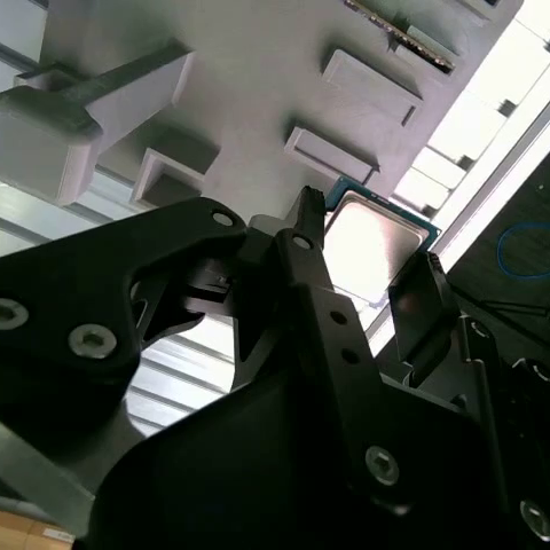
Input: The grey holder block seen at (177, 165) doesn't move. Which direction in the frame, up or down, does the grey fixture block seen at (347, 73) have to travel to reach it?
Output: down
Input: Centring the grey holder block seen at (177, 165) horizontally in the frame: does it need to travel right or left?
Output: right
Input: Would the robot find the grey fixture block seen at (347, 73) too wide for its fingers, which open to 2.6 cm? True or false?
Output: false
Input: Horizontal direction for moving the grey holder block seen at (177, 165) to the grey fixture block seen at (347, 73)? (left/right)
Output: right
